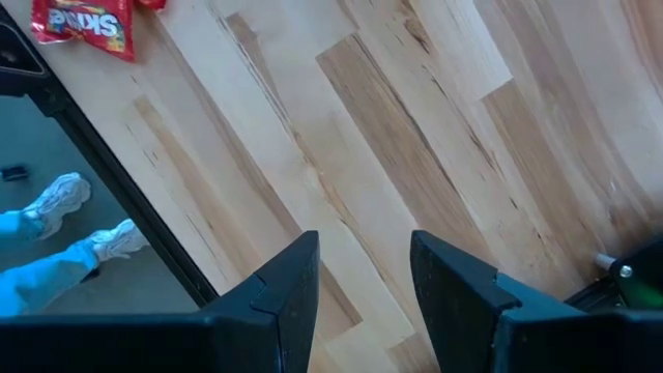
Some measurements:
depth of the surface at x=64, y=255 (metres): 1.081
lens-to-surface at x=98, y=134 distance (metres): 0.277
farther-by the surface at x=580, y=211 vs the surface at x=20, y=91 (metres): 0.052
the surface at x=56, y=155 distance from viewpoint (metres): 1.069
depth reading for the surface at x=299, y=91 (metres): 0.276
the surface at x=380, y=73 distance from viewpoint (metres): 0.276
